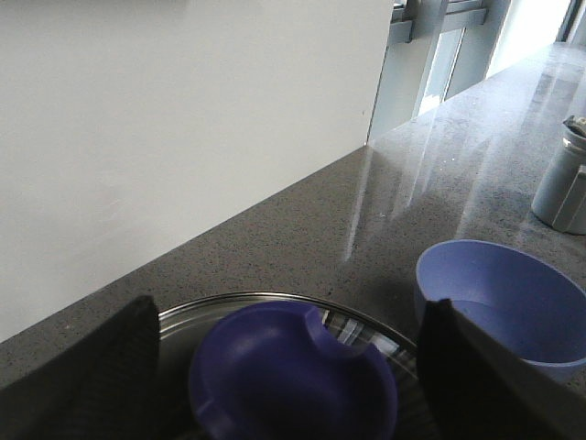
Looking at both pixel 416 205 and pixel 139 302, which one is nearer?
pixel 139 302

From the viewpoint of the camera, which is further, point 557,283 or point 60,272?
point 557,283

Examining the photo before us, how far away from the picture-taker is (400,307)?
0.444m

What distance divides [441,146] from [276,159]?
382mm

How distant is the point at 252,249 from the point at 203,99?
0.547 feet

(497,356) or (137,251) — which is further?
(137,251)

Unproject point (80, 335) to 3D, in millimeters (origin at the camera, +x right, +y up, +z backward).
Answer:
(-172, -107, -366)

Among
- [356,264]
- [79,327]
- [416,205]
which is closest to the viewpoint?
[79,327]

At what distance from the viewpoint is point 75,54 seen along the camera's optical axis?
0.315 m

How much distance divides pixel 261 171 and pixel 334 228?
11.4 centimetres

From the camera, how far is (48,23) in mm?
293

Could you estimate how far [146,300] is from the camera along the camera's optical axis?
0.101 metres

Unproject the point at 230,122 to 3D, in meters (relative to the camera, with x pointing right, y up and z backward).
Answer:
(-0.066, 0.083, -0.472)

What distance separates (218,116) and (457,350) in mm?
398

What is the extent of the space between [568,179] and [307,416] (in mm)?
566

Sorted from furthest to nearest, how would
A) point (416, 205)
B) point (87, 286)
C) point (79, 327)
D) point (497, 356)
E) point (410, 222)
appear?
1. point (416, 205)
2. point (410, 222)
3. point (87, 286)
4. point (79, 327)
5. point (497, 356)

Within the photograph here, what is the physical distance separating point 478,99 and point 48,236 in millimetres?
1020

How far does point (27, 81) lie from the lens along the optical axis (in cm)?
29.6

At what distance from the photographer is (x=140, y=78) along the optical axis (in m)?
0.364

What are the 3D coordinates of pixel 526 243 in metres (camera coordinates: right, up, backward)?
(0.293, -0.052, -0.573)

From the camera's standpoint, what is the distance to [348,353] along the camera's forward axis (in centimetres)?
14.7

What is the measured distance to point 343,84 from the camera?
640 millimetres

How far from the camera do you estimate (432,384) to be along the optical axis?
9.5cm
